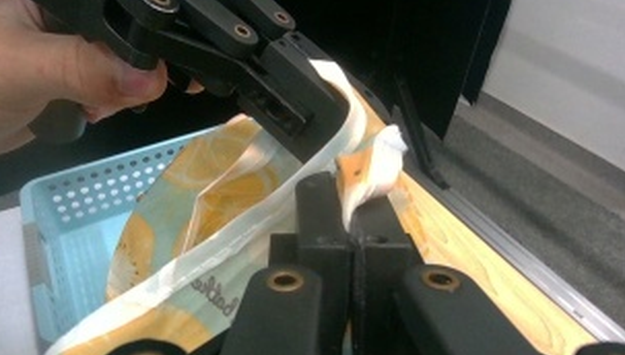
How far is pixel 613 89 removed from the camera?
5.003 ft

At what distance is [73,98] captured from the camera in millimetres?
144

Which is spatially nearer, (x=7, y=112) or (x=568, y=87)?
(x=7, y=112)

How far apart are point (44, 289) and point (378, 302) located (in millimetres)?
382

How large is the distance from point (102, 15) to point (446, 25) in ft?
4.580

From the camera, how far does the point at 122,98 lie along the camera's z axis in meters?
0.139

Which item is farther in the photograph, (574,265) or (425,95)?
(425,95)

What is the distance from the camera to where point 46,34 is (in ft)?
0.456

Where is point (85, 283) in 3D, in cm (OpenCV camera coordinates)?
(-24.4, 11.4, 46.8)

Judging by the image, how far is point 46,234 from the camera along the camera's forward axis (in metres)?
0.452

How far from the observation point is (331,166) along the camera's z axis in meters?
0.122

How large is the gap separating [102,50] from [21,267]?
45.7 centimetres

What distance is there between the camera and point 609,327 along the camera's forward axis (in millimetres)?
1176

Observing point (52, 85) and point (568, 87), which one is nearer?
point (52, 85)

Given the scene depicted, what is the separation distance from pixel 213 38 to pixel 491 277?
0.490m

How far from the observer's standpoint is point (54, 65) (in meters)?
0.136

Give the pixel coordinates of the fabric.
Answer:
(199,246)

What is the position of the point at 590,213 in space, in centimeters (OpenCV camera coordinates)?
(92.5, 12.1, 152.3)
